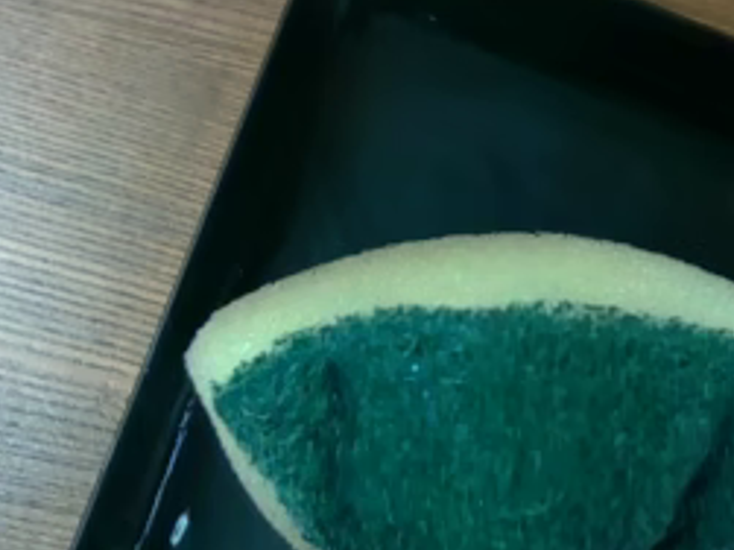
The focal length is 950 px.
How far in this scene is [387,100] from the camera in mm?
276

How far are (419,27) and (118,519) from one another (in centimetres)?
15.6

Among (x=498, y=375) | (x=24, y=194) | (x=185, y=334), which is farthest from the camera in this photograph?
(x=24, y=194)

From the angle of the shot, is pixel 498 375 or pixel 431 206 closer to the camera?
pixel 498 375

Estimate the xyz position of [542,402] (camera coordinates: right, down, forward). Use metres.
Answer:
(0.014, 0.010, 0.072)

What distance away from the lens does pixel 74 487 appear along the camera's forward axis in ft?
0.822

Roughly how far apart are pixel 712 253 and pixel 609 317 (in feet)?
0.711

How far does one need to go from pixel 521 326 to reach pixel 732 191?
0.750ft

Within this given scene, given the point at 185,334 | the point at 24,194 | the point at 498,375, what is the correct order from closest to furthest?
the point at 498,375, the point at 185,334, the point at 24,194

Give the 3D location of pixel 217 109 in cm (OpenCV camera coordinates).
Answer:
(-4.0, -4.6, 27.6)

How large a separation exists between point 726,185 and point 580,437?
22.7 centimetres

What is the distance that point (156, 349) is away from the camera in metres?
0.218

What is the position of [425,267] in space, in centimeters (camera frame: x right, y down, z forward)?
(0.5, -0.1, 7.6)

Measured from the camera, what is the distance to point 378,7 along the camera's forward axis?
10.93 inches

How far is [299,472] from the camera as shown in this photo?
78 millimetres

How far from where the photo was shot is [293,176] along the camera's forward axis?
10.53 inches

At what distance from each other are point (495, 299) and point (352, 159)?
20.2 centimetres

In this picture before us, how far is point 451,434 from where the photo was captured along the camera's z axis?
0.074 metres

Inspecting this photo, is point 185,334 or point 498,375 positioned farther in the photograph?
point 185,334

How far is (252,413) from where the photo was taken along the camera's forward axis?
78 mm

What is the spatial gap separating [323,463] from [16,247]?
0.206 m

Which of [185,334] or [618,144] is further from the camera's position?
[618,144]

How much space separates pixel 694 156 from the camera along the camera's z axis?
0.278m
